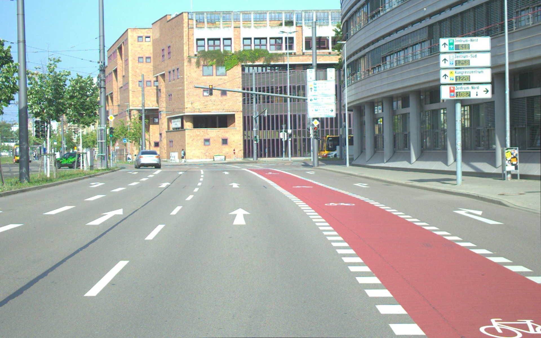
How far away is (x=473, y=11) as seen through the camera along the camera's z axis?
4321cm

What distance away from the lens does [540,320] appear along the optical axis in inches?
335

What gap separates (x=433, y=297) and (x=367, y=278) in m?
1.45

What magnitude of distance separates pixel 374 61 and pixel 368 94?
2.25 meters

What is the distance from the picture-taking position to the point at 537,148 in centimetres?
3865

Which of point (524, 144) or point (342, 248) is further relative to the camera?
point (524, 144)

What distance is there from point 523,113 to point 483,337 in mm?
33922

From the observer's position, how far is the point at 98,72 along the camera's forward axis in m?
56.9

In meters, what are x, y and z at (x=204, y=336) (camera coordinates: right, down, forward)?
(-0.52, 1.36, 7.74)

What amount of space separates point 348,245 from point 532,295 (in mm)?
4936

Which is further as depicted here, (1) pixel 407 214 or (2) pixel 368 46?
(2) pixel 368 46

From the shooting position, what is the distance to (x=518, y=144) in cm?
3725

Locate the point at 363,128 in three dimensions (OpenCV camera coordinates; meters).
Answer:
(6.89, -2.66, 70.09)

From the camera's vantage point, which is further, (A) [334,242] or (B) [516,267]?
(A) [334,242]

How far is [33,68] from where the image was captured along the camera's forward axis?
123 ft

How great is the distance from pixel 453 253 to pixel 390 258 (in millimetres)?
1088

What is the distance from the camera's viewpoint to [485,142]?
45.0 meters

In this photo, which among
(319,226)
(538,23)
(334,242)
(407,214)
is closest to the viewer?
(334,242)

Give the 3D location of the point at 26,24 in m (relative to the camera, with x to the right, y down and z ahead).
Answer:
(-9.33, -5.43, 37.27)

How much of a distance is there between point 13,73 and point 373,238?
71.5 ft

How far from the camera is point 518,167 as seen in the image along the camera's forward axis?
37.1 m

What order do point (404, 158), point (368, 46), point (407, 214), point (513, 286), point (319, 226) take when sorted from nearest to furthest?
point (513, 286) → point (319, 226) → point (407, 214) → point (404, 158) → point (368, 46)

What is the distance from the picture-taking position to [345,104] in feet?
252
